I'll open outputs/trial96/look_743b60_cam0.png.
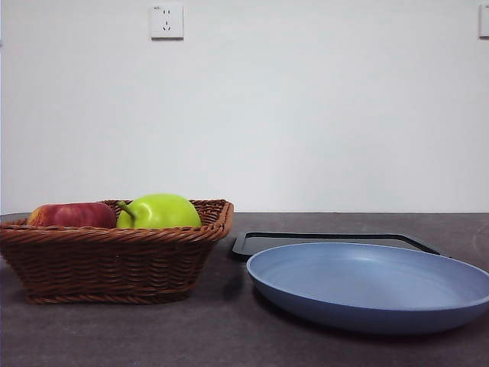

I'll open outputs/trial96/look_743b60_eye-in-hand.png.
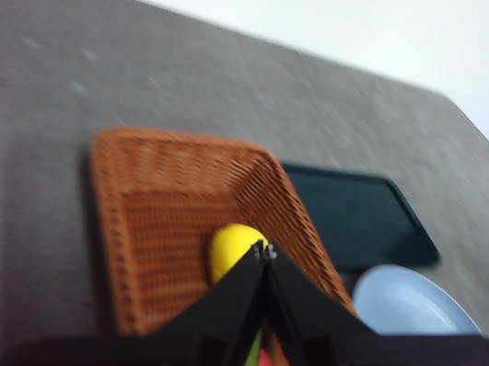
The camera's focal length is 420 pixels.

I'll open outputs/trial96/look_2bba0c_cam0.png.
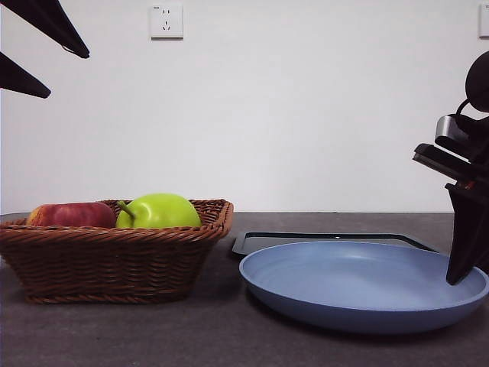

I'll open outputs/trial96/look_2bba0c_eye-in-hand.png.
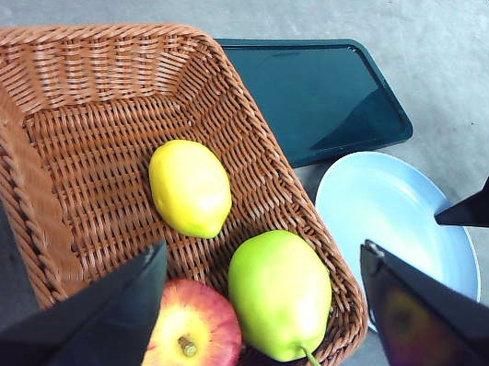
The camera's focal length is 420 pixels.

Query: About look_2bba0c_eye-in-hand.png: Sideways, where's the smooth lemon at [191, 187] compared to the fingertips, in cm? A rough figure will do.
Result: left by 5 centimetres
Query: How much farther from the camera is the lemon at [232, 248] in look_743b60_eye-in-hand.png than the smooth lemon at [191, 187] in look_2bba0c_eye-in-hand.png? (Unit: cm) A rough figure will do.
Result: 6 centimetres
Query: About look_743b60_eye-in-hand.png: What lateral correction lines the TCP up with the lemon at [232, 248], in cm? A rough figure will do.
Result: left by 3 centimetres
